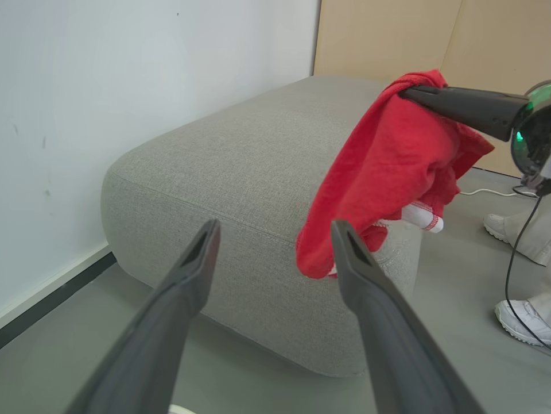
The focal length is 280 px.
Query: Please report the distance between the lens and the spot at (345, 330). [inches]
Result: The camera is 14.3 inches from the spot at (345, 330).
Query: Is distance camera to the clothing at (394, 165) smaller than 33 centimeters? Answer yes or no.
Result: yes
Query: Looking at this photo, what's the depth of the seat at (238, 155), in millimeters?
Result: About 490 millimeters from the camera.
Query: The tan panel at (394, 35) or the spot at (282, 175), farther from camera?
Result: Probably the tan panel at (394, 35).
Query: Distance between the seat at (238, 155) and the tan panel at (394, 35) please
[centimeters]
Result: Just about 124.1 centimeters.
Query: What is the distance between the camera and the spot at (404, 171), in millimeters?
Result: Maybe 203 millimeters.
